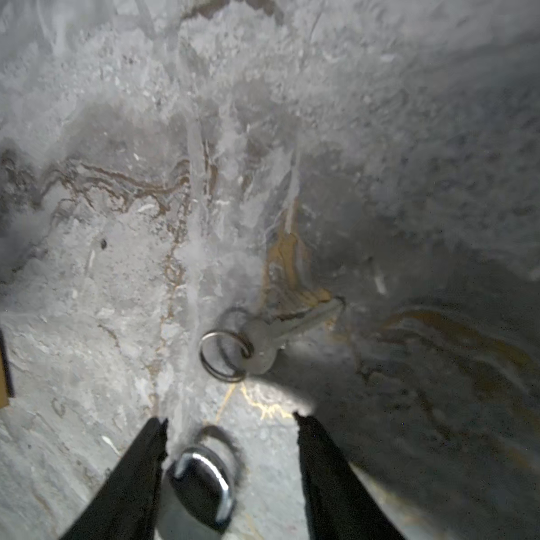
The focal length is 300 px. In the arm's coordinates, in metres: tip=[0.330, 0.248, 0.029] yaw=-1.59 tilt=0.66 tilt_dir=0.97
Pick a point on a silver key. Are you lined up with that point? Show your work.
Silver key: at (268, 336)
Where the gripper would land if lowered vertically: (255, 404)
Error right in the image ~ 0.006 m
Error up in the image ~ 0.025 m
Image right, in the arm's axes = (cos(yaw), sin(yaw)) = (cos(-1.59), sin(-1.59)) = (-0.019, -1.000)
Image up, in the arm's axes = (-sin(yaw), cos(yaw)) = (1.000, -0.019)
Move = error right * image right + error up * image up = 0.006 * (-0.019, -1.000) + 0.025 * (1.000, -0.019) = (0.025, -0.006) m
Goal = tip + move = (0.330, 0.248) + (0.025, -0.006) = (0.355, 0.242) m
Distance to move = sqrt(0.025**2 + (-0.006)**2) = 0.026 m
Lined up (within 0.02 m)? 0.026 >= 0.02, so no
